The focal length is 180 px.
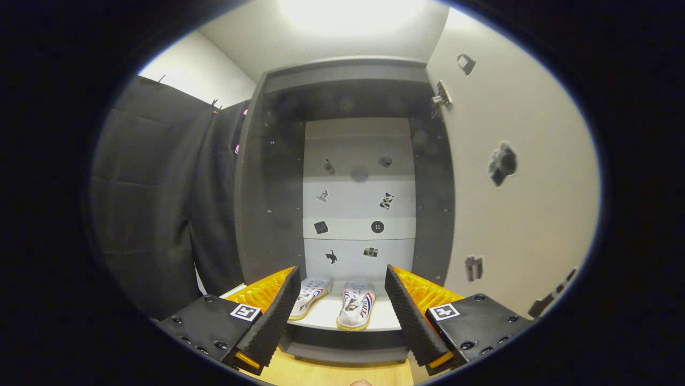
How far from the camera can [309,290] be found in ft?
1.188

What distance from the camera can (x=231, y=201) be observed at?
655 mm

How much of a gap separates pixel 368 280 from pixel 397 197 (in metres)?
0.296

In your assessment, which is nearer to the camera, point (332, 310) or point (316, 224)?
point (332, 310)

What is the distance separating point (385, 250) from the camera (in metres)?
0.483

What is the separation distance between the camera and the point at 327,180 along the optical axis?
0.516 m

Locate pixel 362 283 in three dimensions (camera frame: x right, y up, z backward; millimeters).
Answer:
(41, -275, -453)

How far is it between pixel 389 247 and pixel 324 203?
24.4 centimetres

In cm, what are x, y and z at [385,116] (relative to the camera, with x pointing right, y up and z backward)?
(11.6, 30.2, -49.0)

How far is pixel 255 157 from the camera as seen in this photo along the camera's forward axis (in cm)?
29.1

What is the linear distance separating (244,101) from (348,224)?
0.983 meters

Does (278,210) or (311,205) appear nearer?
(278,210)

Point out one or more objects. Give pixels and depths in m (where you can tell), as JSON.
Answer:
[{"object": "dark grey shoe cabinet", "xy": [268, 177], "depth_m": 0.337}, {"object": "wooden floor", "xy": [332, 372]}]

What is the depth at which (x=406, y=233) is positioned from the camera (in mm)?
477

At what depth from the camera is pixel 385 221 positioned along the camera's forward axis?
1.602ft

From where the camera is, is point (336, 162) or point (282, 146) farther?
point (336, 162)

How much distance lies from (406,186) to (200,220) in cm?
92.0

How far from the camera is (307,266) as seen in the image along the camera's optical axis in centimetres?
50.7
